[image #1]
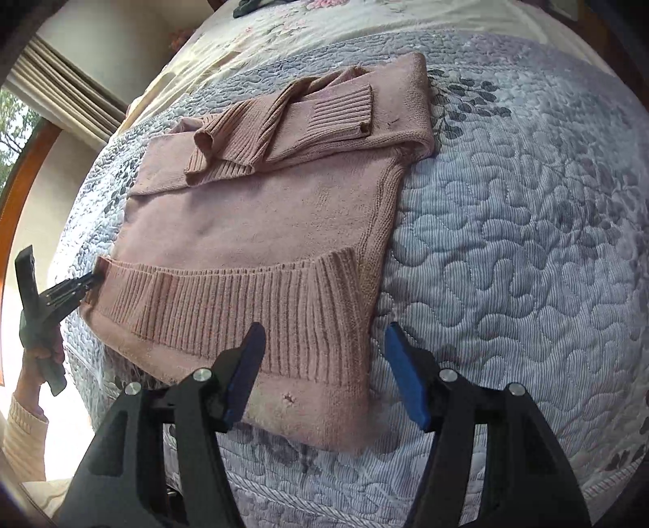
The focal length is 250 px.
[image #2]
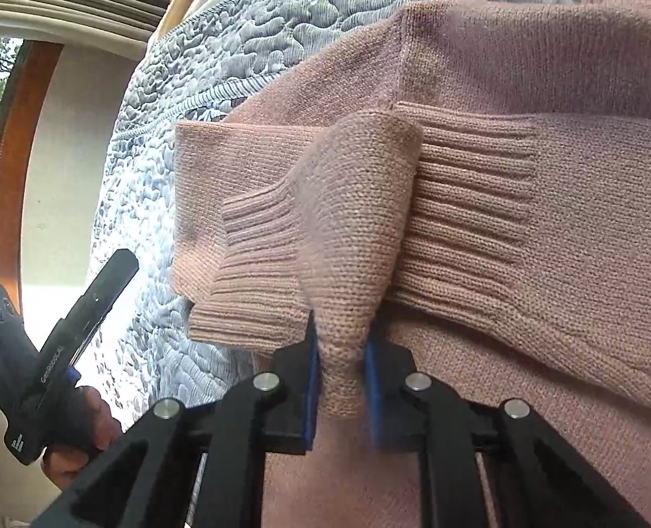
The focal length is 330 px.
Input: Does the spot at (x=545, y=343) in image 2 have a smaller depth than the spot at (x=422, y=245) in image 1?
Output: yes
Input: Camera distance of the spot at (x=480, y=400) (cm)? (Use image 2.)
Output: 11.5
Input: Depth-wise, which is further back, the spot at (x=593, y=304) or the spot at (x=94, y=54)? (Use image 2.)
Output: spot at (x=94, y=54)
